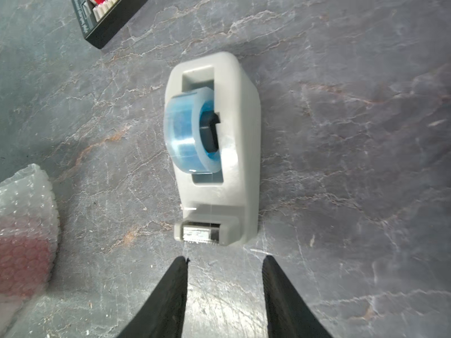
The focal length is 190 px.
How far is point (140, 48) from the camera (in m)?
0.208
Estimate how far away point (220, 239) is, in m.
0.107
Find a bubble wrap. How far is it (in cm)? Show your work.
Location: (9, 217)
Edges: (9, 178), (9, 324)
Apparent size = 324 - 178 = 146 px
Real size ~ 13.1 cm
Distance from the camera = focal length * real size / apparent size = 190 * 13.1 / 146 = 17.0 cm
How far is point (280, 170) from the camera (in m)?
0.143
